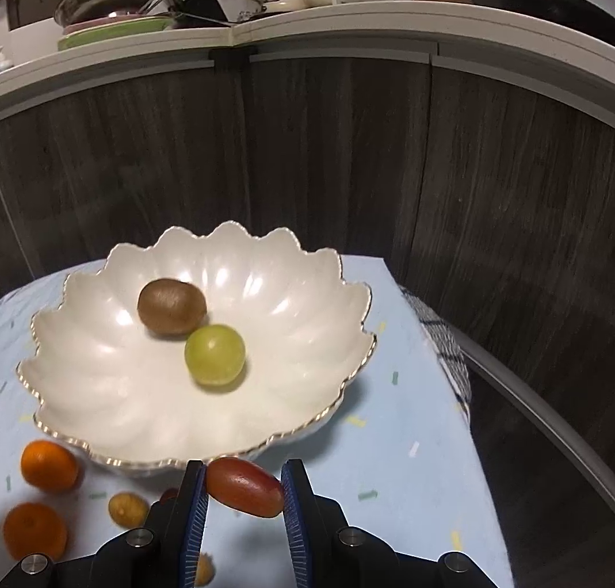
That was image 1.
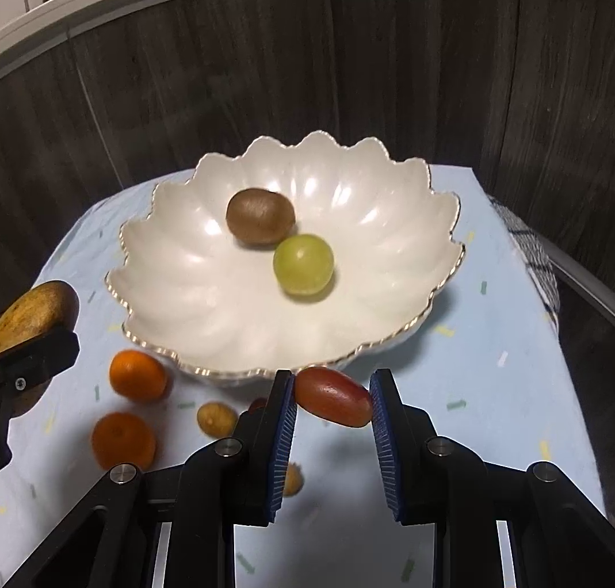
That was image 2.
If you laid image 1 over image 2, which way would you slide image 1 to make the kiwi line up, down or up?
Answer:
up
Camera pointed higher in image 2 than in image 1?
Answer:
no
